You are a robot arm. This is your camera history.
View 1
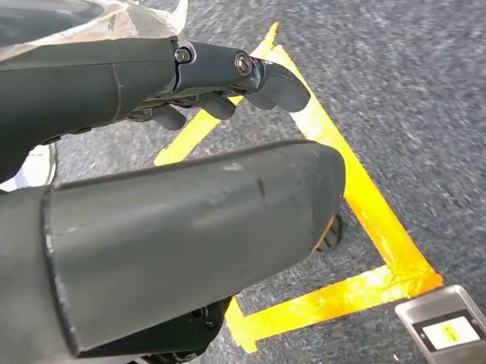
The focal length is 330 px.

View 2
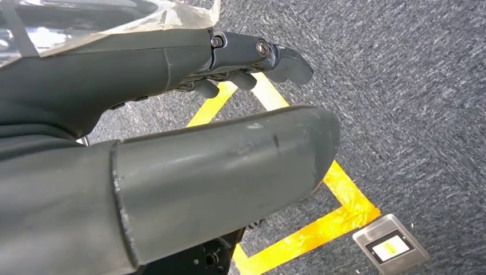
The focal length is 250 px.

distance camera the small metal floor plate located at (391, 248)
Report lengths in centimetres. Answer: The image puts the small metal floor plate located at (391, 248) at a depth of 57.2 cm.
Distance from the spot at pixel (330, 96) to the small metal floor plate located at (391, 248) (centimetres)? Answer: The spot at pixel (330, 96) lies at a distance from the small metal floor plate located at (391, 248) of about 38.4 cm.
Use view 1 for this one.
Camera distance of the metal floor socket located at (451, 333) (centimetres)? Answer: The camera sees the metal floor socket located at (451, 333) at a depth of 55.4 cm.
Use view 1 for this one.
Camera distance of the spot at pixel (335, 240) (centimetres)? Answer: From where the picture was taken, the spot at pixel (335, 240) is about 65.4 cm away.
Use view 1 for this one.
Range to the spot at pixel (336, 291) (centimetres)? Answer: In camera coordinates, the spot at pixel (336, 291) has a depth of 67.4 cm.
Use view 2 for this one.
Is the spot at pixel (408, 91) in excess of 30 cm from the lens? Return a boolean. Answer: True
